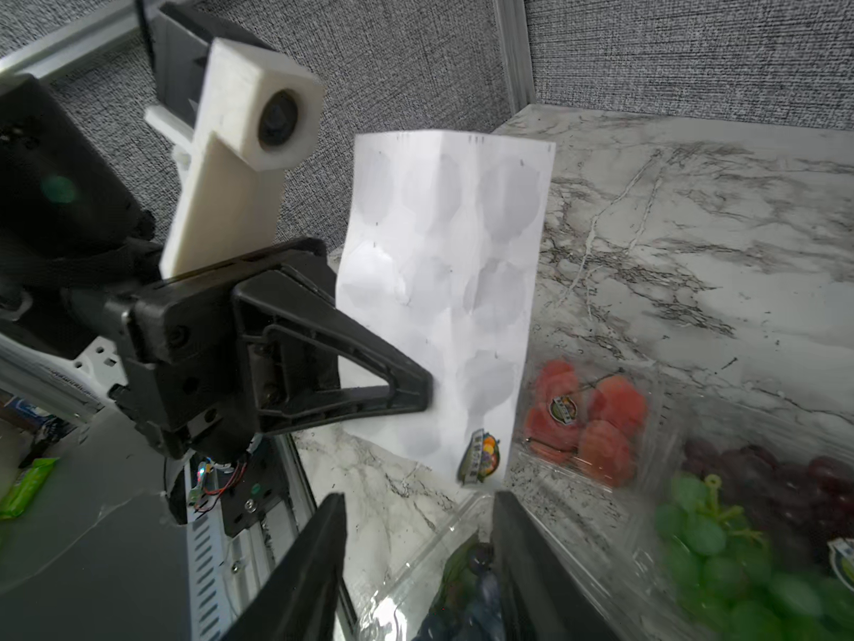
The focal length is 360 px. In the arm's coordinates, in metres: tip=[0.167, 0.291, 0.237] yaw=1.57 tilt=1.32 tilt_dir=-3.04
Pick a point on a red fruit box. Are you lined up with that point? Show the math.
Red fruit box: pixel (585, 416)
Going straight down, the gripper lands: below the image
Offset right in the image ≈ 0.071 m
Offset up in the image ≈ 0.129 m
Image right, in the arm's axes = (cos(yaw), sin(yaw)) = (cos(1.57), sin(1.57)) = (0.001, 1.000)
Image up, in the arm's axes = (-sin(yaw), cos(yaw)) = (-1.000, 0.001)
Move = offset right × image right + offset up × image up = 0.071 × (0.001, 1.000) + 0.129 × (-1.000, 0.001) = (-0.129, 0.071) m
Goal = tip + move = (0.167, 0.291) + (-0.129, 0.071) = (0.038, 0.362) m
Distance to move = √((-0.129)² + 0.071²) = 0.147 m
Lined up (within 0.02 m)? 0.147 ≥ 0.02, so no
